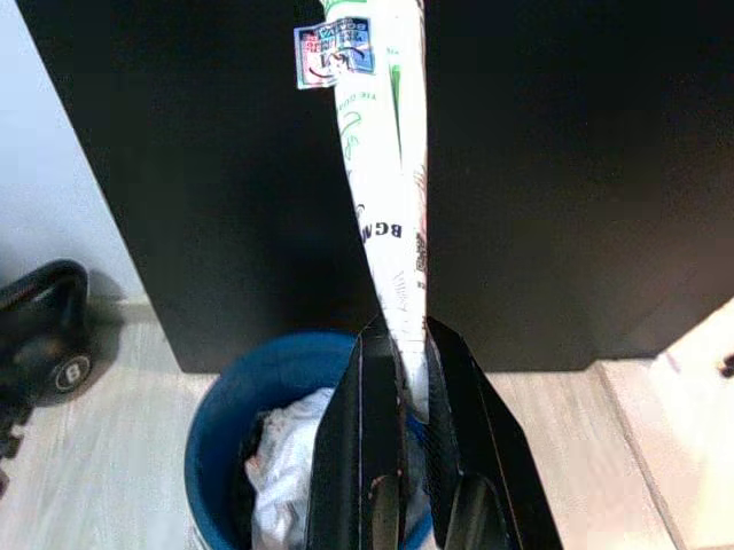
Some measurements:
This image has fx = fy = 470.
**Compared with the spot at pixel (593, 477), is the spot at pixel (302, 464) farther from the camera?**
No

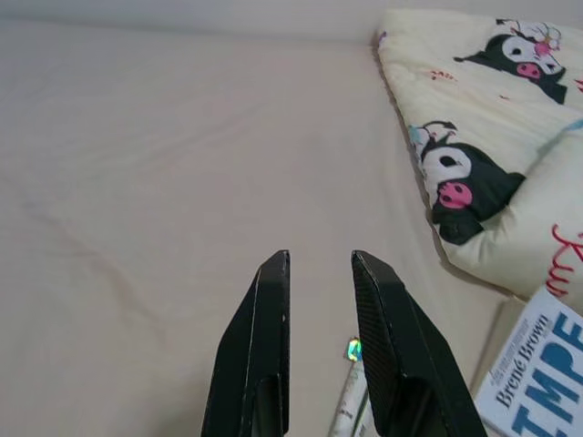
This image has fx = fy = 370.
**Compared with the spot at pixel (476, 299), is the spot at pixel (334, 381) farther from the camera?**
No

